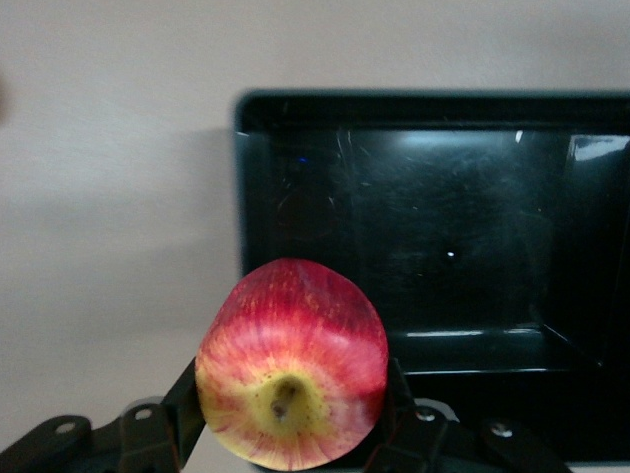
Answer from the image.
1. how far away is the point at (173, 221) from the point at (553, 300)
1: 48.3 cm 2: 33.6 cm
2: 33.6 cm
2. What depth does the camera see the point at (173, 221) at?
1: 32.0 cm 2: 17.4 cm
1: 32.0 cm
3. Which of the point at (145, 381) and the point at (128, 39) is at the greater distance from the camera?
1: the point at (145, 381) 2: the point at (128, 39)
1: the point at (145, 381)
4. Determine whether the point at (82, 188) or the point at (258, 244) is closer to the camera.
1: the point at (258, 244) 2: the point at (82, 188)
1: the point at (258, 244)
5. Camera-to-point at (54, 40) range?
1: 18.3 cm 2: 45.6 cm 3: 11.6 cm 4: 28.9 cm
4: 28.9 cm
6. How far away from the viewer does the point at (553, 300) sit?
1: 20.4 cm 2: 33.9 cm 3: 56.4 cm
2: 33.9 cm
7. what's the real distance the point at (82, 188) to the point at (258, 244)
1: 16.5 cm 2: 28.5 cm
1: 16.5 cm
